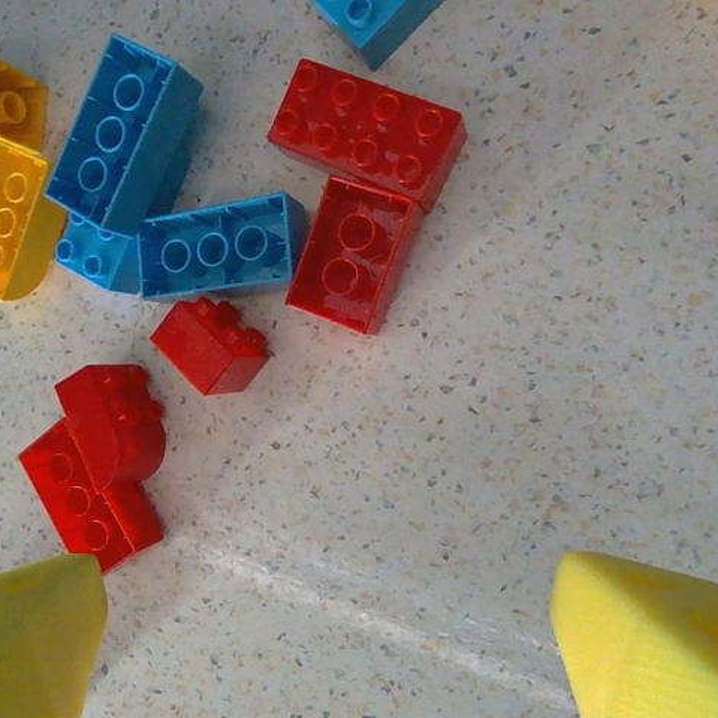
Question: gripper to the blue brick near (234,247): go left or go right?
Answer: left

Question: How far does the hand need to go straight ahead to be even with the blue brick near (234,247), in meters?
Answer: about 0.147 m

